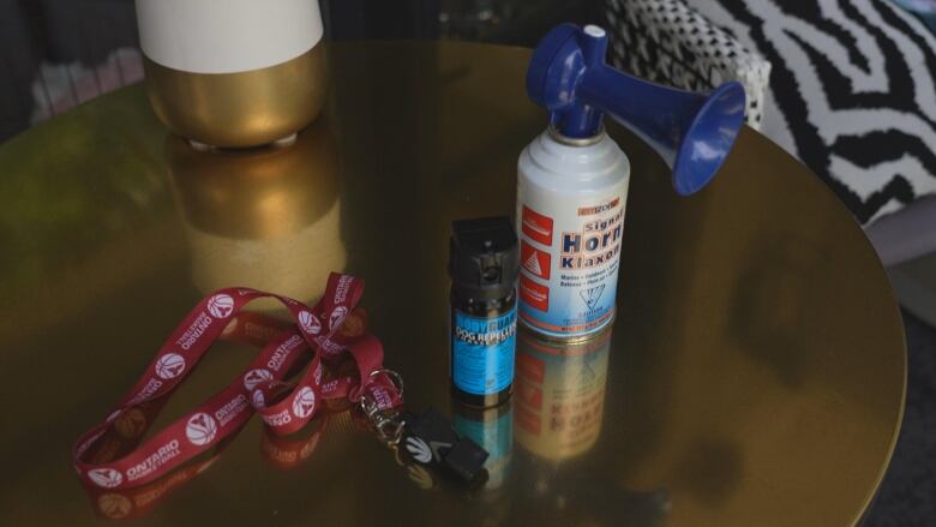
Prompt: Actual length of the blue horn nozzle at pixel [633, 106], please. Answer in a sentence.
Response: It's about 11.8 centimetres long.

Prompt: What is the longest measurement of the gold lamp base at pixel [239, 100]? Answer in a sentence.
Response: It measures roughly 11.7 centimetres.

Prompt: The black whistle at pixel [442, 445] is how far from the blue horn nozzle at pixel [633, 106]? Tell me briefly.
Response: About 21.3 centimetres, straight-line.

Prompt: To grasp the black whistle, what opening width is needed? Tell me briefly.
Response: About 2.4 centimetres.

